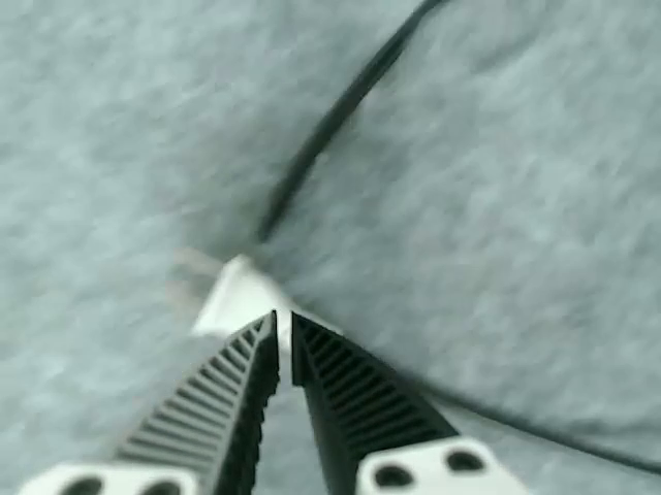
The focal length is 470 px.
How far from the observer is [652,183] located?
0.14m

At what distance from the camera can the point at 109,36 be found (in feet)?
0.47

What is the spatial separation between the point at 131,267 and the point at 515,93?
0.425 ft

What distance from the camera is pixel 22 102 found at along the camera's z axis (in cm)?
14.3

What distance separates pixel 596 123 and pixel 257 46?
105mm

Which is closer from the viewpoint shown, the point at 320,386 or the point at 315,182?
the point at 320,386

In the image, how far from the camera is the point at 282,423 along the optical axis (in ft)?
0.49

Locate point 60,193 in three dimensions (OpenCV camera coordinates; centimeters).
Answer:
(-8.3, -1.7, 14.5)

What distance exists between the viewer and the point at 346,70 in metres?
0.14

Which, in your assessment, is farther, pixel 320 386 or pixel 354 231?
pixel 354 231

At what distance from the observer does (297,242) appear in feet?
0.48

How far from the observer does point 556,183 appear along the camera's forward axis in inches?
5.64

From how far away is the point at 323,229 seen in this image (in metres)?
0.14

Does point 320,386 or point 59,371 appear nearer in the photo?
point 320,386

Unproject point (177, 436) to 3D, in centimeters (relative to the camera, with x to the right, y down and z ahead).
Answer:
(-2.6, 3.3, 8.1)

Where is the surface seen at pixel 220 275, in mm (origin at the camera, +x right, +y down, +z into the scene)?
(-34, 9, 146)

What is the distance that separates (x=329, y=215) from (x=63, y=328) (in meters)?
0.09

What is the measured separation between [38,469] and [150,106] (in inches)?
4.82

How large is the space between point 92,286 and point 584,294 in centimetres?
15.3

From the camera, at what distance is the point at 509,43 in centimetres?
14.1

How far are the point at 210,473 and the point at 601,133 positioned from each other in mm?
141
